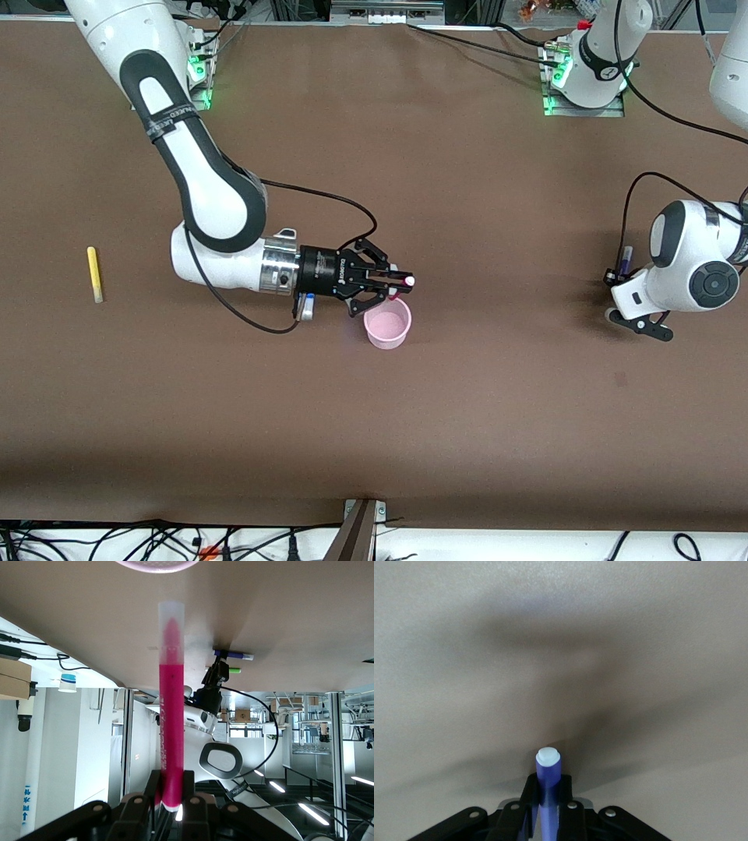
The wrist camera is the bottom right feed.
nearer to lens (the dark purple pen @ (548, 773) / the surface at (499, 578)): The surface at (499, 578)
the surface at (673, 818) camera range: 173 mm
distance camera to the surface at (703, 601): 107 mm
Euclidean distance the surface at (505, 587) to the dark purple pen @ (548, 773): 103 mm
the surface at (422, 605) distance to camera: 104 mm
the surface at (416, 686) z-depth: 120 mm
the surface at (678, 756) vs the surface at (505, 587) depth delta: 45 mm
